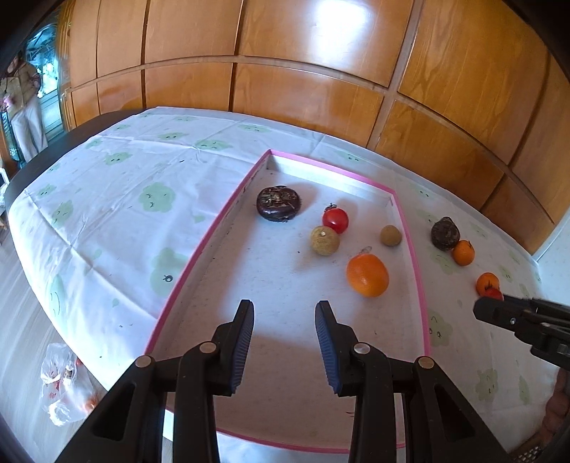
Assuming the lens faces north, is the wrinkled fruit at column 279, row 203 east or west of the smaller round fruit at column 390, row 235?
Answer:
West
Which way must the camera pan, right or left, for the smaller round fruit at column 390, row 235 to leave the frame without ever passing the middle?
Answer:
Left
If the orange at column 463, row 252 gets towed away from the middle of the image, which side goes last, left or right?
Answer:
Left
